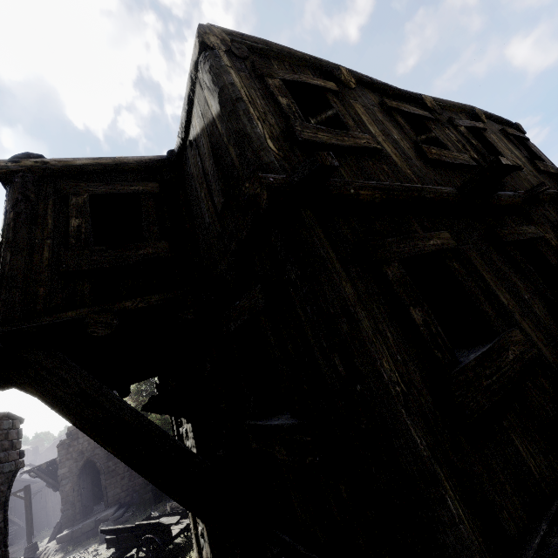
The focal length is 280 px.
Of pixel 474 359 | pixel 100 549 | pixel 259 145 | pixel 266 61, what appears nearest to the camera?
pixel 474 359

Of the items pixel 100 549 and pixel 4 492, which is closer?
pixel 4 492

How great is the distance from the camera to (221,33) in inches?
134

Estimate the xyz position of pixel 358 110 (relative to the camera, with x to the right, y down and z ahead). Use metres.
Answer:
(1.18, -2.49, 4.12)

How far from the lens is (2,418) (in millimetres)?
12062

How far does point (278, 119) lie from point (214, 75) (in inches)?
34.4

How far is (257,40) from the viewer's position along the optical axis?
372 cm

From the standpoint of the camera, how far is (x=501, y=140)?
6.50 m

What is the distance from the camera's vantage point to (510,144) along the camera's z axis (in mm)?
6656

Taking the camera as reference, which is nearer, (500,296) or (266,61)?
(500,296)

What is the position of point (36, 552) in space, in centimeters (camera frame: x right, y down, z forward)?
(-1644, 1851, 1889)

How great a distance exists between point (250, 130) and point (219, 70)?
1068mm

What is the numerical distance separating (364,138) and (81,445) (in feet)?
99.3

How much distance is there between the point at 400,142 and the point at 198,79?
292cm

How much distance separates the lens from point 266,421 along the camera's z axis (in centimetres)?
276

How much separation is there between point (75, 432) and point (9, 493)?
45.8 ft

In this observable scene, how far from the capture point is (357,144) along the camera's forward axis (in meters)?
3.30

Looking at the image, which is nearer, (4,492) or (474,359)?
(474,359)

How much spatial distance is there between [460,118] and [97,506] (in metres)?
35.8

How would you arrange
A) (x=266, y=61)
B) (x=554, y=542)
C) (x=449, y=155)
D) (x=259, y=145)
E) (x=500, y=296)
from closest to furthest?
(x=554, y=542), (x=259, y=145), (x=500, y=296), (x=266, y=61), (x=449, y=155)

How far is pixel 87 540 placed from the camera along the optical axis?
18297mm

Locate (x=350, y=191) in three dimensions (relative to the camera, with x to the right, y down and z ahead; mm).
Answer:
(640, -789, 2512)

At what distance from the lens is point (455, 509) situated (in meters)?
1.44
